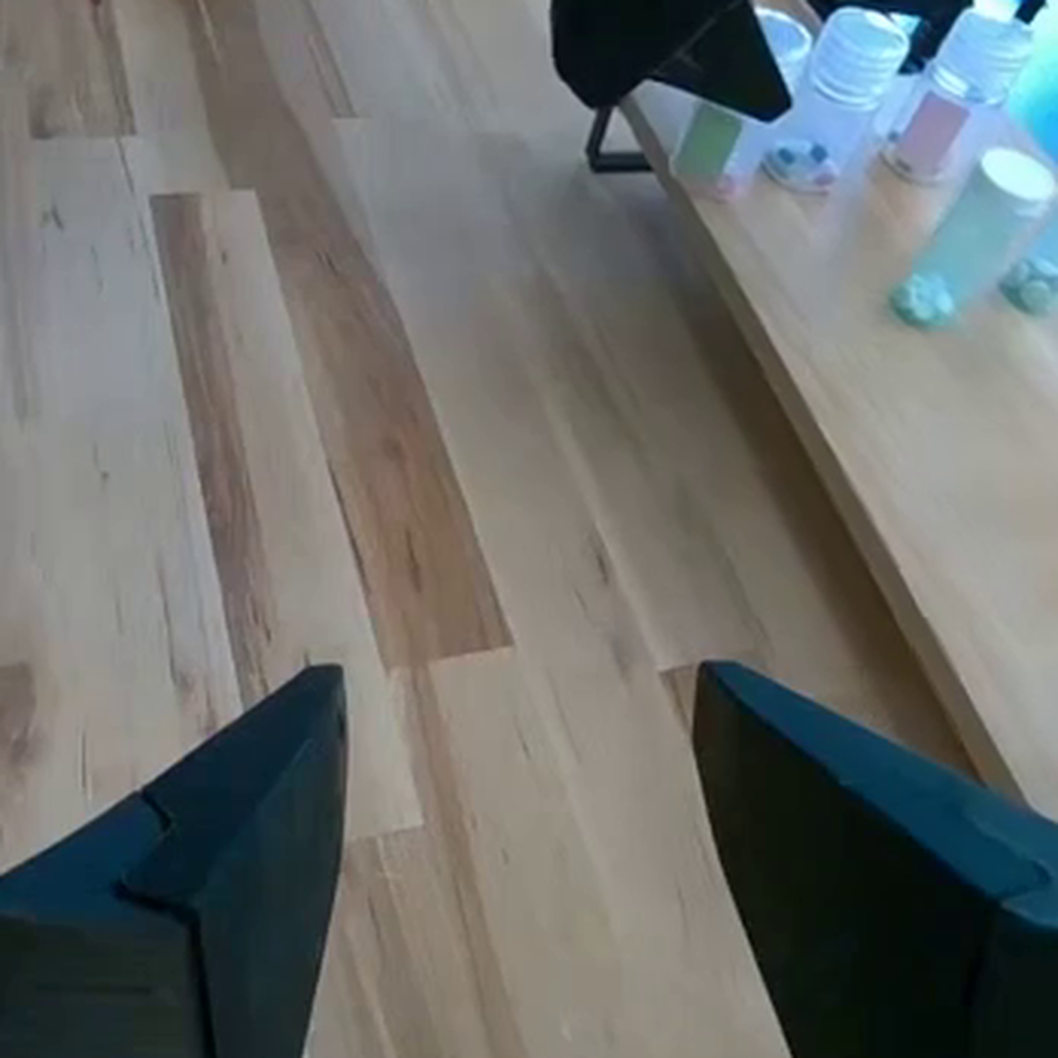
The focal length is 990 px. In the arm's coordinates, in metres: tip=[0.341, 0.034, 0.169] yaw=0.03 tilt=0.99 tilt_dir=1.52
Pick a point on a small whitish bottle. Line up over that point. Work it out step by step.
Small whitish bottle: pixel (1010, 186)
Going straight down, the gripper lands at: (394, 1007)
Gap right in the picture ≈ 0.184 m
Gap up in the picture ≈ 0.232 m
Picture right, in the arm's axes = (cos(yaw), sin(yaw)) = (cos(0.03), sin(0.03)) = (1.000, 0.030)
Picture up, in the arm's axes = (-sin(yaw), cos(yaw)) = (-0.030, 1.000)
Move = gap right · picture right + gap up · picture up = 0.184 · (1.000, 0.030) + 0.232 · (-0.030, 1.000) = (0.177, 0.238) m
Target = tip + move = (0.341, 0.034) + (0.177, 0.238) = (0.518, 0.272) m
Length of the move = √(0.177² + 0.238²) = 0.297 m
Lined up already (within 0.02 m)? 0.297 ≥ 0.02, so no
